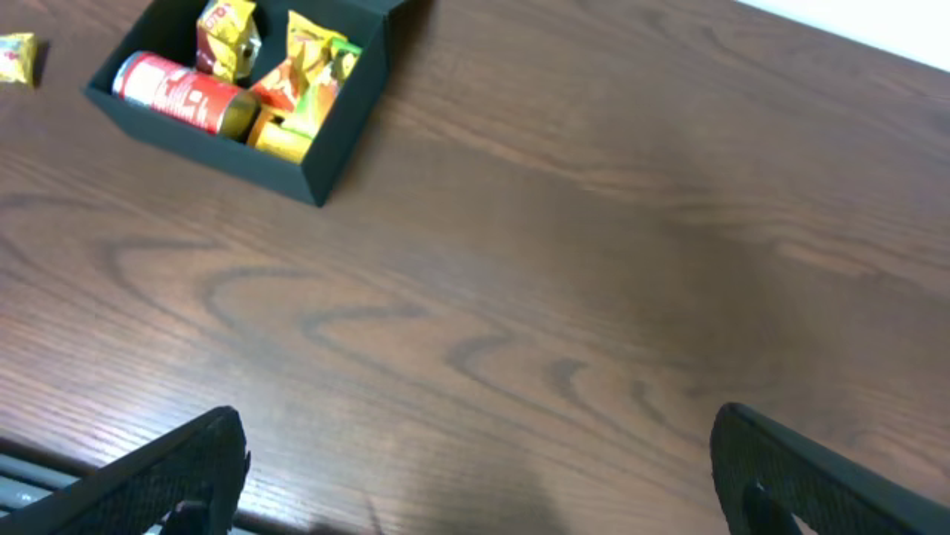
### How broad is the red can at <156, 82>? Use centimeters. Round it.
around 4 centimeters

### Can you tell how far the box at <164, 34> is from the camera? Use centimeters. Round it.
around 45 centimeters

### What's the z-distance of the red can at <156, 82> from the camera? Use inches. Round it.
around 16 inches

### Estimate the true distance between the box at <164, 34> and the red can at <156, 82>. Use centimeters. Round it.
around 7 centimeters

